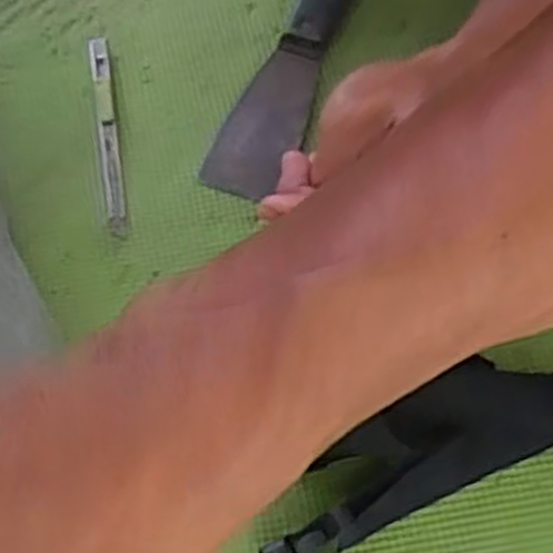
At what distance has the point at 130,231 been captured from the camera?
48.6cm

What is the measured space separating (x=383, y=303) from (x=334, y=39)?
1.234ft

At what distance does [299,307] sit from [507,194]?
0.053 m

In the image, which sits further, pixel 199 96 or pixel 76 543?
pixel 199 96

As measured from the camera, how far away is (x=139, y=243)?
0.482 meters

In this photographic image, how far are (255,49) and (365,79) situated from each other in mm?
167

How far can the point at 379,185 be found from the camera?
0.210 metres

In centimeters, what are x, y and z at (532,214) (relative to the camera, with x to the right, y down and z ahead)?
(5.5, -1.3, 19.7)

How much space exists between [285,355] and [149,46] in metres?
0.404

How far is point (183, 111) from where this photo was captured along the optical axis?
1.735ft

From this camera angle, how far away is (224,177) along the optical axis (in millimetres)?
503

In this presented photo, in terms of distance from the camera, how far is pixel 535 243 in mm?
199

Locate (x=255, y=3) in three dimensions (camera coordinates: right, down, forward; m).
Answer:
(-0.014, -0.168, 0.564)

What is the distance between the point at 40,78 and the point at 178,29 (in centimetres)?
8.9

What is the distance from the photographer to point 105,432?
18.0 centimetres

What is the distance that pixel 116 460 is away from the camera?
0.177 meters

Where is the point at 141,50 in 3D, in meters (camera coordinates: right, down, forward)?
(-0.082, -0.136, 0.546)

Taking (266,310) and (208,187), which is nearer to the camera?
(266,310)

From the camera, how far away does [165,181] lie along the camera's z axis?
501 millimetres

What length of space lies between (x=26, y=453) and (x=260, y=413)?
4.9 cm
